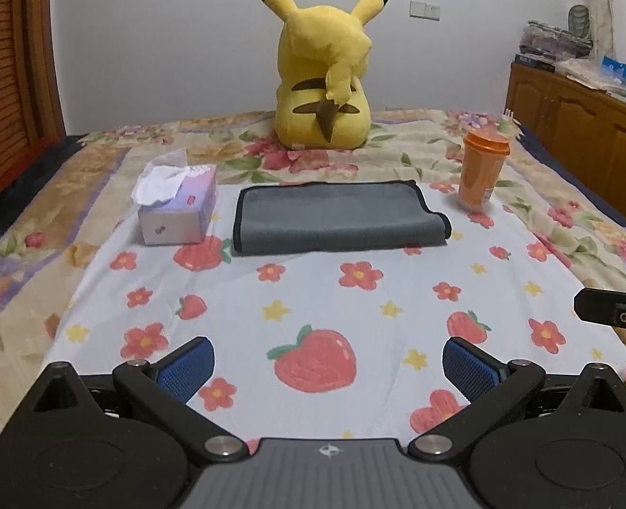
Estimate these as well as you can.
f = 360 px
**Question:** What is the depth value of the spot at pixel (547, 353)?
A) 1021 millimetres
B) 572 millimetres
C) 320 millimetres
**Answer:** C) 320 millimetres

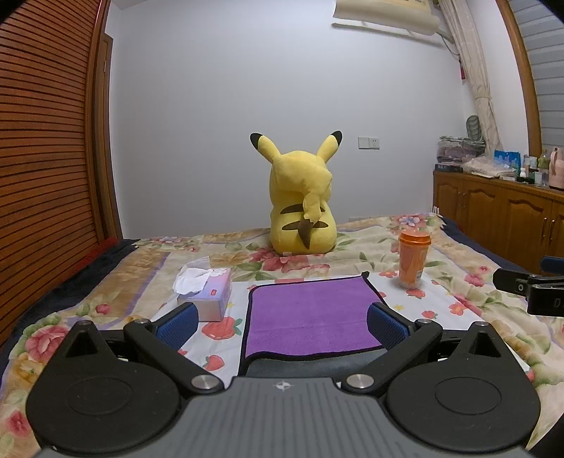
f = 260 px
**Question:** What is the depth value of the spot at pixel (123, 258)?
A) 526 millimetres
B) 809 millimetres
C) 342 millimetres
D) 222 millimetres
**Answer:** B) 809 millimetres

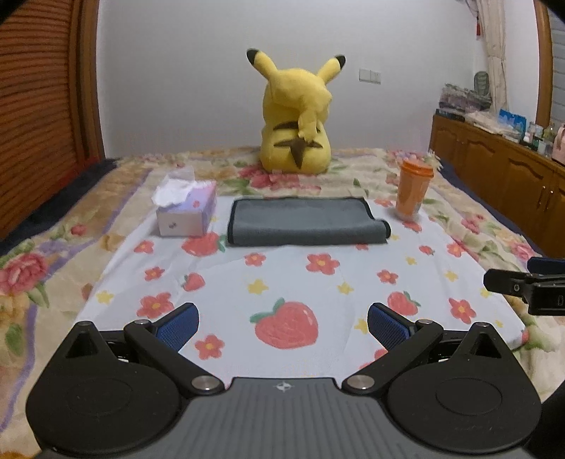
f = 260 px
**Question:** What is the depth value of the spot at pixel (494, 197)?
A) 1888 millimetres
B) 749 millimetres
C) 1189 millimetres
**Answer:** C) 1189 millimetres

